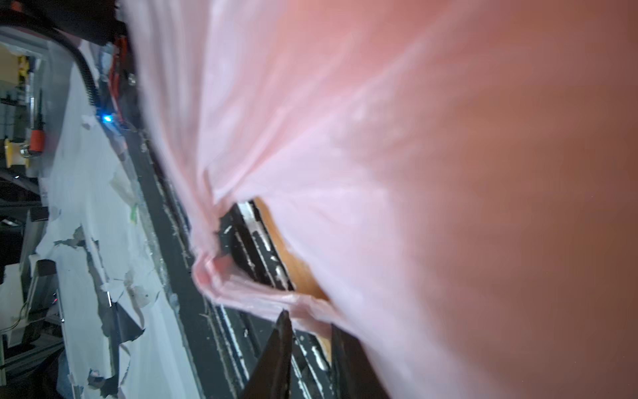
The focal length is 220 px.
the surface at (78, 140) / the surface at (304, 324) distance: 409 millimeters
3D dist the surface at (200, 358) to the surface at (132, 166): 176 millimeters
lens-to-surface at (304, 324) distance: 108 millimeters
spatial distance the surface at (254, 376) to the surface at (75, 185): 443 millimeters
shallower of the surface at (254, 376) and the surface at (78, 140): The surface at (254, 376)
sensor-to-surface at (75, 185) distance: 338 millimeters
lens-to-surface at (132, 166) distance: 219 millimeters
